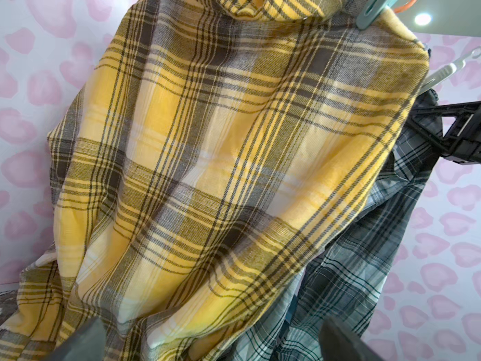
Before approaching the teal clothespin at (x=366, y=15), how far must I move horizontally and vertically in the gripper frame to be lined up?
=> 0.140 m right, then 0.132 m up
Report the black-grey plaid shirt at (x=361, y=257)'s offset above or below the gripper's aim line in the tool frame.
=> 0.165 m down
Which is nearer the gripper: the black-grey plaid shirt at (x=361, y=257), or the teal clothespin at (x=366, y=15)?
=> The teal clothespin
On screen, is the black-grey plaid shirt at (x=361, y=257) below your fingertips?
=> No
